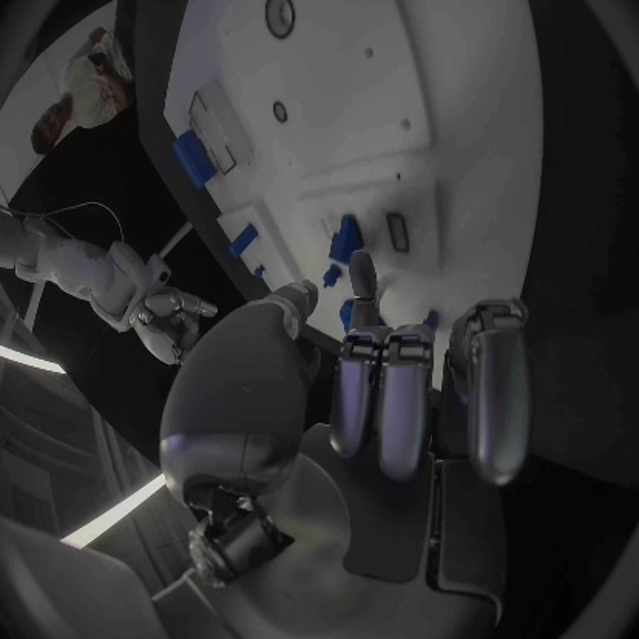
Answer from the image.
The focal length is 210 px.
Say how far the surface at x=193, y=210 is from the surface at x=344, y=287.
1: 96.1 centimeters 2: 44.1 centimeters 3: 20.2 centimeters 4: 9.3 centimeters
2
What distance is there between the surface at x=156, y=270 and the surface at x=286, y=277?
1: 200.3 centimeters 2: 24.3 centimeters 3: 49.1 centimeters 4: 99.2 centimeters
2
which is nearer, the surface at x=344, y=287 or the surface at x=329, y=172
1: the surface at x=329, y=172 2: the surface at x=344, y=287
1
